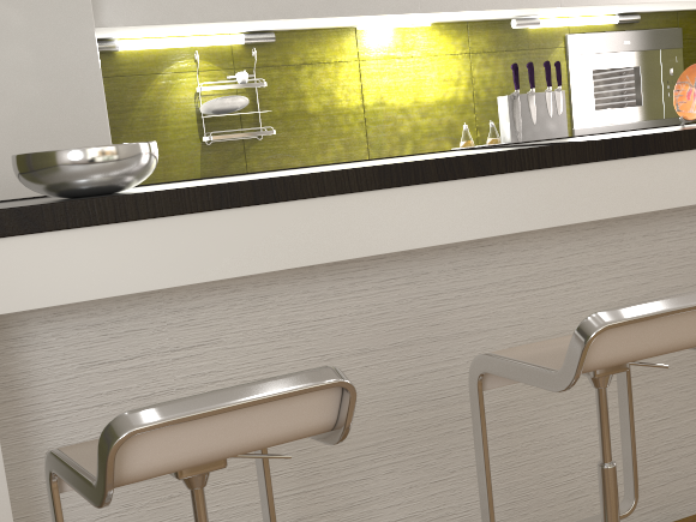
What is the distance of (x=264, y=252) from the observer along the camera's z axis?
225cm

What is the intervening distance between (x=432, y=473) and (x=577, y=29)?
270cm

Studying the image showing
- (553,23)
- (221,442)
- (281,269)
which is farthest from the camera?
(553,23)

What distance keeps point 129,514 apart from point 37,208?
0.74 metres

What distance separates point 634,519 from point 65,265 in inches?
70.1

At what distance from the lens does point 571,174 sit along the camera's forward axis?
101 inches

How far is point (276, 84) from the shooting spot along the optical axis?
4159mm

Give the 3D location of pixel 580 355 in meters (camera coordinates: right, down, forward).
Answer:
(0.41, 0.17, 1.84)

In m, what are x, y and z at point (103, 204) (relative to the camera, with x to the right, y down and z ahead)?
(-0.47, -0.11, 2.10)

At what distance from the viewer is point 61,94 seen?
3378 mm

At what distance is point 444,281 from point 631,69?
2.60m

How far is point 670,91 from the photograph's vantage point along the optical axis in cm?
495

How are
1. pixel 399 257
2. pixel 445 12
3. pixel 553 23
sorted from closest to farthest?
pixel 399 257 < pixel 445 12 < pixel 553 23

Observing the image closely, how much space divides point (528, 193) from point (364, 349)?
0.55 metres

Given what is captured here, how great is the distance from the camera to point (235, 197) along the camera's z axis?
2.21 meters

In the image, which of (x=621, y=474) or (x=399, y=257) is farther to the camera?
(x=621, y=474)

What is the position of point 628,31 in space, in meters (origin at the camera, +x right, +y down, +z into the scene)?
(1.28, -1.04, 4.82)

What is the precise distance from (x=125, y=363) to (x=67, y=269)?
13.3 inches

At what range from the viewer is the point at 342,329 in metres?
2.56

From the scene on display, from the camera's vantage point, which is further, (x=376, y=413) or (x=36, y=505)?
(x=376, y=413)

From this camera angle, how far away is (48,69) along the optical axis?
11.0 feet

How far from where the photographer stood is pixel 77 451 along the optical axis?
5.75 feet

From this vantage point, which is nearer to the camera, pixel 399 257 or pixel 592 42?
pixel 399 257
